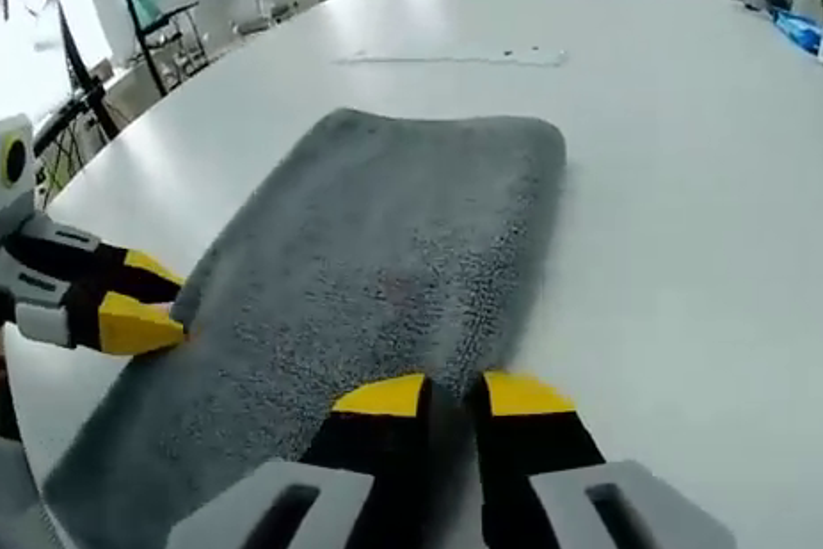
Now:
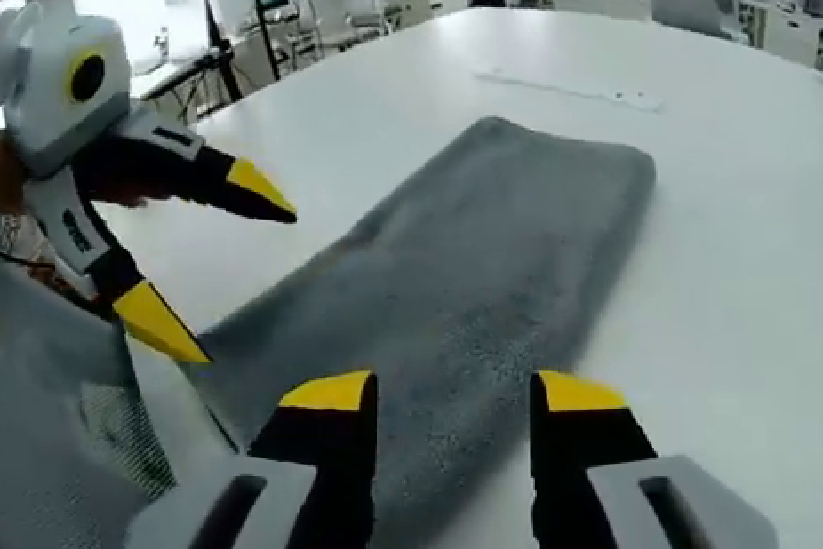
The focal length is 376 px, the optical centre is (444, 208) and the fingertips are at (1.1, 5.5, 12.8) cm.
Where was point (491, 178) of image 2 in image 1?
[336, 196]
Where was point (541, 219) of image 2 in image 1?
[417, 225]
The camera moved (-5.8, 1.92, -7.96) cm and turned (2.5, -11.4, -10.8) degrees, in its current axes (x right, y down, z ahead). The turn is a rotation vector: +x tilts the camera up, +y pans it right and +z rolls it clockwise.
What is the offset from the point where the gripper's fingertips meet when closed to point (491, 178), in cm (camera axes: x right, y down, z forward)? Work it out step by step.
Match in image 1: (336, 196)
Lens distortion: small
Without the rotation = (336, 196) rotated by (-2.5, 11.4, 10.8) degrees = (416, 200)
Shift in x = 416 - 491 = -75 px
Pixels from centre = 416 - 444 = -28 px
Depth = (focal length * move right - pixels from centre * move ahead) / shift = (376 * (-5.8) - (-28) * (-7.96)) / (-75) = (-2180.8 - 222.88) / (-75) = -2403.68 / (-75) = 32.0 cm
Right of the camera = (x - centre x) * depth / focal length = (491 - 444) * 32.0 / 376 = 4.0 cm
Down from the camera = (y - centre y) * depth / focal length = (178 - 208) * 32.0 / 376 = -2.6 cm
From the fingertips = (right, down, depth) - fingertips = (4.0, -2.6, 32.0) - (1.1, 5.5, 12.8) = (2.9, -8.1, 19.2) cm
Between the fingers? no
